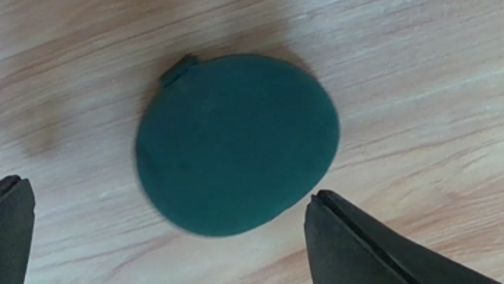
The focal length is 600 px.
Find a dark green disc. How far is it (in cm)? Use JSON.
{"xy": [236, 144], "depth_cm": 15.2}
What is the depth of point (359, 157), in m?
0.166
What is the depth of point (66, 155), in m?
0.160
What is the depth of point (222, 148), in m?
0.152
